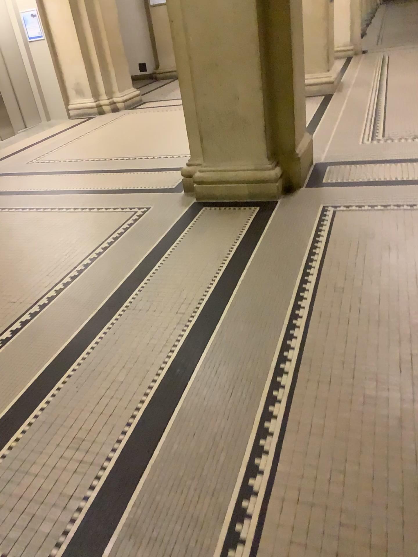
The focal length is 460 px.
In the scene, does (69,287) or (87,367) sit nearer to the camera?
(87,367)

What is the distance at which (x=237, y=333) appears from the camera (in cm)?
218

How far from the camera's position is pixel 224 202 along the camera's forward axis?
3672mm

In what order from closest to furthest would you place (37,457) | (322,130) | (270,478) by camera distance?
1. (270,478)
2. (37,457)
3. (322,130)

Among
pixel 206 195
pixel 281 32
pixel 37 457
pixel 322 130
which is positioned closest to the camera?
pixel 37 457

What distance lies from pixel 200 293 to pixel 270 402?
0.89 metres

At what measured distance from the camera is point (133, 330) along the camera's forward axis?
232cm

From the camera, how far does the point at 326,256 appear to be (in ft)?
8.82

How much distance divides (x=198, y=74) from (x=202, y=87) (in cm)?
10

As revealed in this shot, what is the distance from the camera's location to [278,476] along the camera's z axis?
1495 millimetres

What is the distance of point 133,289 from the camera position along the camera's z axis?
2.68m

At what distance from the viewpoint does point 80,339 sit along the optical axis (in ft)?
7.63

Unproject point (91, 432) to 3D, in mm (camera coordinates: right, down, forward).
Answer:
(-446, 614, 1763)

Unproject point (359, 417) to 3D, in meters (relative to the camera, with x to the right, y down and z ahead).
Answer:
(0.54, 0.52, 1.65)

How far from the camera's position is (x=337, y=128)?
498 cm

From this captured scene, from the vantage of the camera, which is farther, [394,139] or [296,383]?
[394,139]

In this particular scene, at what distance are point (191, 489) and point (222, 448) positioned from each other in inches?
7.2

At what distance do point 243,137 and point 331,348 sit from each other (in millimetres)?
2037

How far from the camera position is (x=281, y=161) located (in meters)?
3.64

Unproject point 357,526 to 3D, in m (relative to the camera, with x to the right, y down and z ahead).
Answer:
(0.43, 0.73, 1.32)

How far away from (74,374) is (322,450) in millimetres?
1145

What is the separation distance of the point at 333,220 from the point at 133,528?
232 cm

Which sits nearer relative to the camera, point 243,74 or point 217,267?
point 217,267
